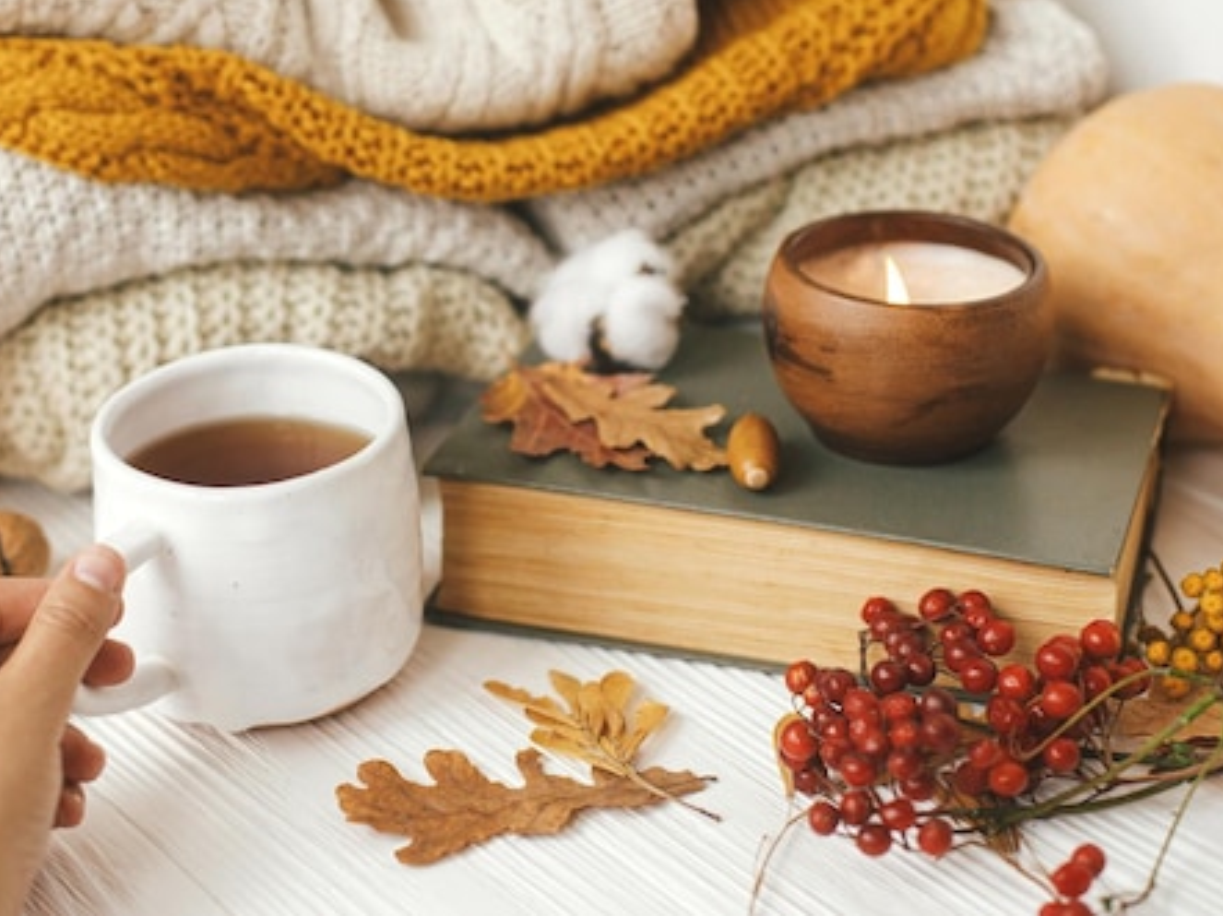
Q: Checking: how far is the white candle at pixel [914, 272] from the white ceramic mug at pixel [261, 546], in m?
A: about 0.211 metres
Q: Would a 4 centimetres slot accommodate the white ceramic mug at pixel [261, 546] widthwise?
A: nope
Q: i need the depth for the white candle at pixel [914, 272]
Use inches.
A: about 28.7 inches
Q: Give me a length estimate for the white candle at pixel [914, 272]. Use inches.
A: about 2.5 inches
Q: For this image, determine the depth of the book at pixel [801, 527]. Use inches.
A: about 27.1 inches
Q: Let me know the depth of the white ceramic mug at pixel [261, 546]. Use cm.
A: about 64.7 centimetres
